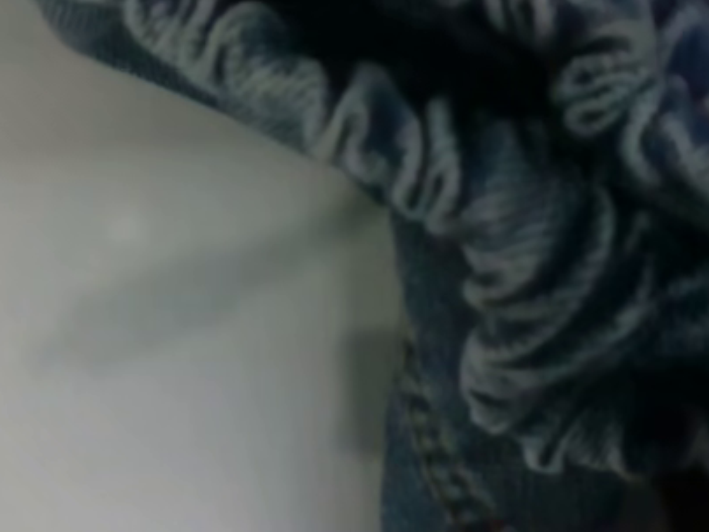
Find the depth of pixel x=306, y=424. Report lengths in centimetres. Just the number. 15.0
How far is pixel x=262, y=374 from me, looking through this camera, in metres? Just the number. 0.147
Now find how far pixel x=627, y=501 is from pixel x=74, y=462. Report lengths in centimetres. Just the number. 7.0
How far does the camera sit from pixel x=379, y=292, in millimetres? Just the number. 150
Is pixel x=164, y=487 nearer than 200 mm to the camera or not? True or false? True
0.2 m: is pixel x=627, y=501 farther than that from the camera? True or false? False
